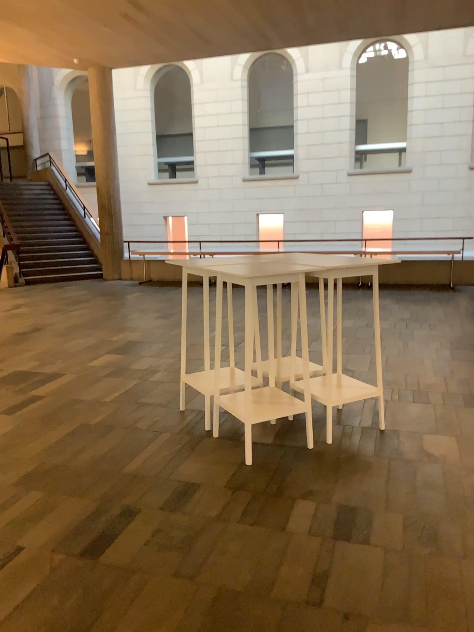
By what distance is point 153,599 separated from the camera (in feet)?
6.82

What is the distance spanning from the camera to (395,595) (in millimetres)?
2082

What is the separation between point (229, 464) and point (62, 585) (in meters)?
1.28

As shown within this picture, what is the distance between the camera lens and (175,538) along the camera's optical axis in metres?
2.47

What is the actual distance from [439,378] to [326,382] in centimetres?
147

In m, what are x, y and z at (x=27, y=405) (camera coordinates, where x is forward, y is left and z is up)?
(4.22, 1.68, -0.77)

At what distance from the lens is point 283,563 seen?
2.28m

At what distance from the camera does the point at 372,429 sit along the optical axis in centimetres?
363

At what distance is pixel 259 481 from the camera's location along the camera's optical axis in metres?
3.01

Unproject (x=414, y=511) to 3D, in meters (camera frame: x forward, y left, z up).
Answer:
(2.64, -0.90, -1.02)

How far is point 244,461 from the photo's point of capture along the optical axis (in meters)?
3.18

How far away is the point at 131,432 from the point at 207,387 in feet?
2.08

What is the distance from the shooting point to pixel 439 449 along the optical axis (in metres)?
3.30

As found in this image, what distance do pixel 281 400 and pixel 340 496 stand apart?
80 centimetres

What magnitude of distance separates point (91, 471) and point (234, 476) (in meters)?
0.86

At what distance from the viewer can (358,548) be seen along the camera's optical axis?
237cm

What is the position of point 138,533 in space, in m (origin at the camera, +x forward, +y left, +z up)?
(2.51, 0.47, -1.07)
